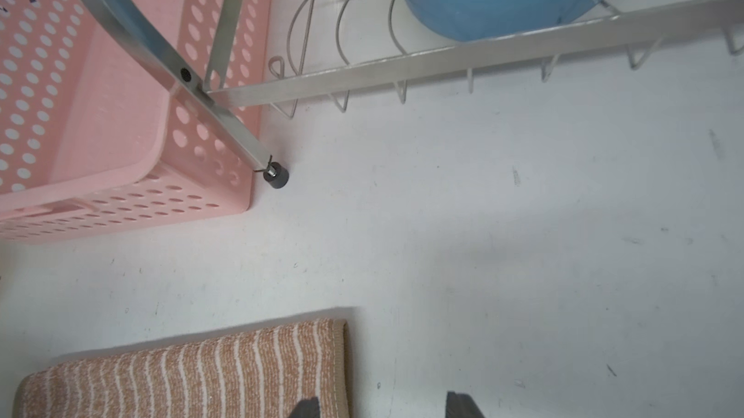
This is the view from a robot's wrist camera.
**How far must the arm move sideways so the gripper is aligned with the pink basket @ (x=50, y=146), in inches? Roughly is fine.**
Estimate: 12 in to the left.

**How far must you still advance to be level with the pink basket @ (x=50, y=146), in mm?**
239 mm in the pointing direction.

